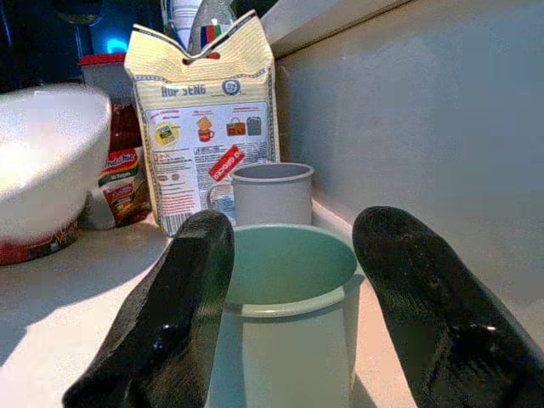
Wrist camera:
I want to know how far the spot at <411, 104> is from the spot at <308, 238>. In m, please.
0.104 m
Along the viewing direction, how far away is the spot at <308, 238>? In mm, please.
191 mm
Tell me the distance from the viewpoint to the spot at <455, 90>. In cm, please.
17.4 cm
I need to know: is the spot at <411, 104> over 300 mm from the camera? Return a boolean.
False
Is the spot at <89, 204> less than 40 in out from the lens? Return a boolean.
True
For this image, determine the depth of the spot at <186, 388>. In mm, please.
64 mm
